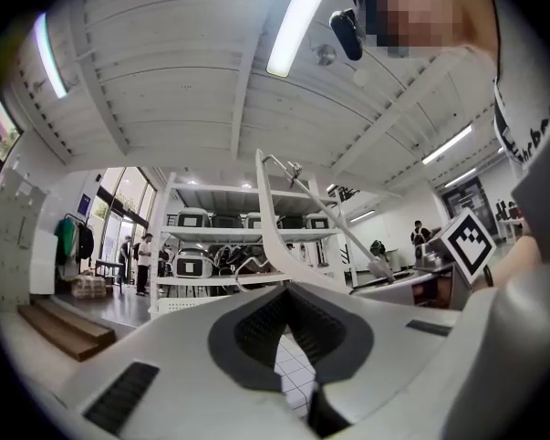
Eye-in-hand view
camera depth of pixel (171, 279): 855 millimeters
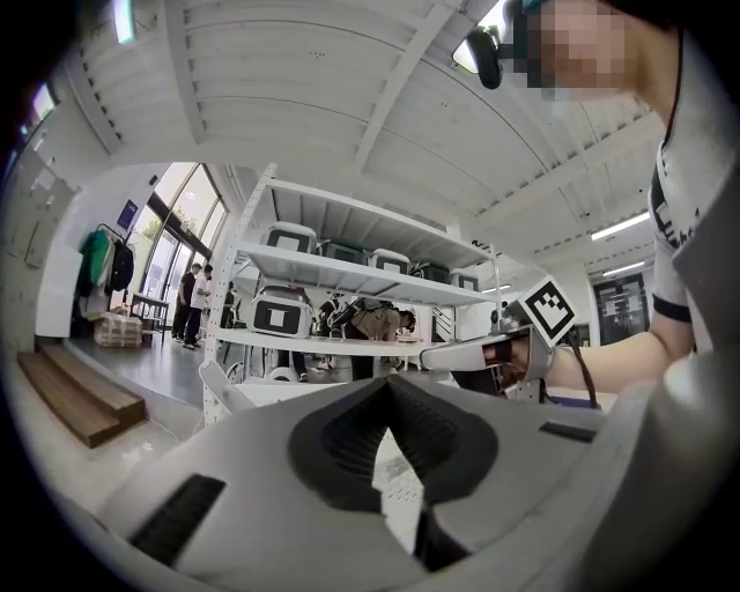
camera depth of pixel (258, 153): 1292 millimeters
